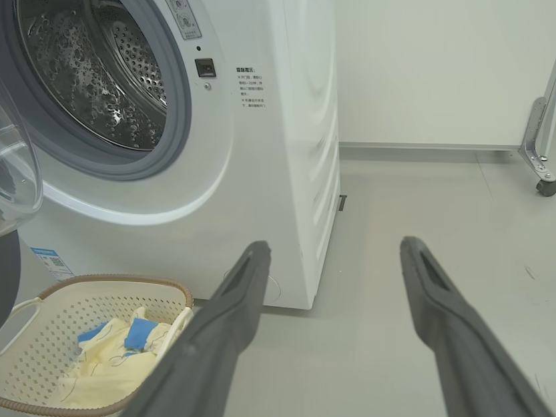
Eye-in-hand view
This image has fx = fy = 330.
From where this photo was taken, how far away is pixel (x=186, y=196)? Approximately 55.8 cm
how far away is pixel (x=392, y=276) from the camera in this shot Approximately 70.1 cm
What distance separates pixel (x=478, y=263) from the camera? Approximately 68.6 cm
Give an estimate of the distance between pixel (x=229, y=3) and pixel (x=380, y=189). Approximately 73.9 cm
